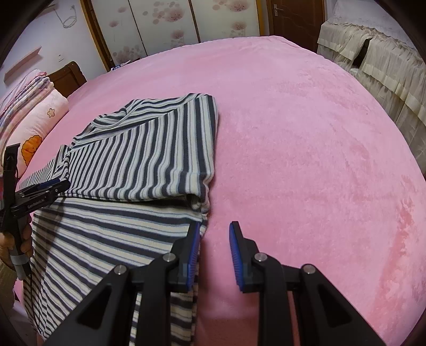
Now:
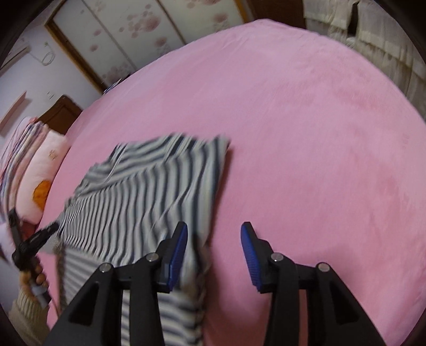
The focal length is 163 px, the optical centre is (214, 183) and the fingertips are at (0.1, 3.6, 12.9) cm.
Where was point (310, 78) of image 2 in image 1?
[307, 82]
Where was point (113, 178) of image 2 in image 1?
[126, 122]
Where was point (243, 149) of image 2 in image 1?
[248, 111]
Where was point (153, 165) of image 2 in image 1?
[171, 112]
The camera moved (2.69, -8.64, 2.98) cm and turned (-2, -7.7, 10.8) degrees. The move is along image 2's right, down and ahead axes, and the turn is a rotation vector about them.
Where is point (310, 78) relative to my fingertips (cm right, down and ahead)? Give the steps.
In image 1: (307, 82)
Lens distortion: too large to triangulate
Depth: about 19.3 cm
Right of the camera: about 15.9 cm
Down from the camera: about -17.2 cm
Offset = (right, down, depth) - fingertips = (15.9, -17.2, 19.3) - (0.1, 3.6, 12.9) = (15.8, -20.8, 6.4) cm
Is that point where the fingertips would close? no
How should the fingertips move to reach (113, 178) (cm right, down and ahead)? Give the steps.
In image 1: (126, 122)
Lens distortion: too large to triangulate
Depth: about 25.0 cm
Right of the camera: about -17.8 cm
Down from the camera: about -0.9 cm
Offset = (right, down, depth) - fingertips = (-17.8, -0.9, 25.0) - (0.1, 3.6, 12.9) = (-17.9, -4.5, 12.1) cm
Is that point where the fingertips would close? no
